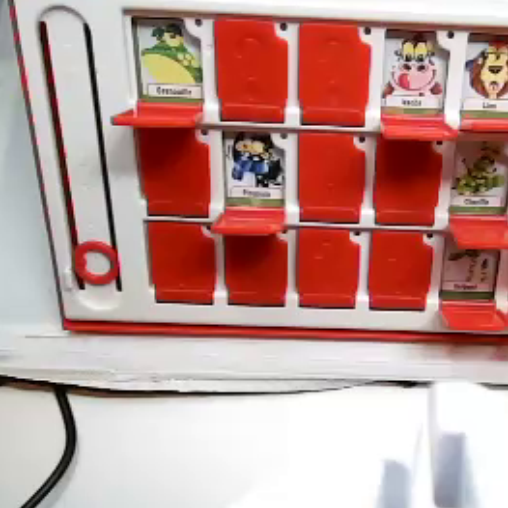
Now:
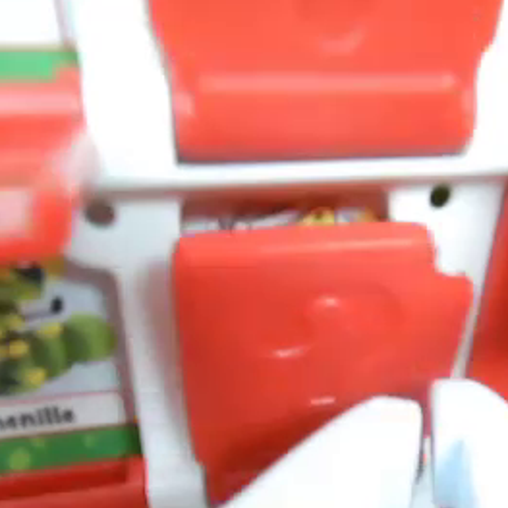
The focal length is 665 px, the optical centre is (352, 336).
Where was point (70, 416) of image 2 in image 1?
[487, 205]
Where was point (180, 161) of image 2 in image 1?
out of view
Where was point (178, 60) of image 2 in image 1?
out of view
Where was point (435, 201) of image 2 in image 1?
out of view
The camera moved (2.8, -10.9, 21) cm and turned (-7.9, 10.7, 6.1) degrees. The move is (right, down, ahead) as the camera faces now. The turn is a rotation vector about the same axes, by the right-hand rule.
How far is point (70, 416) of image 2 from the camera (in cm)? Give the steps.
In image 1: (487, 205)
Lens distortion: small
With the camera's turn undone = (487, 205) rotated by (7.9, -10.7, -6.1) degrees = (344, 102)
Shift in y = 102 - 416 = -314 px
Pixels from centre = 102 - 336 = -234 px
Depth = (focal length × move down - pixels from centre × move ahead) / shift = (665 × (-10.9) - (-234) × 21) / (-314) = (-7248.5 - (-4914)) / (-314) = -2334.5 / (-314) = 7.4 cm
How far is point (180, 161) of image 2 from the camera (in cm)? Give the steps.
In image 1: out of view, so can't triangulate
Depth by eye ≈ 5.5 cm
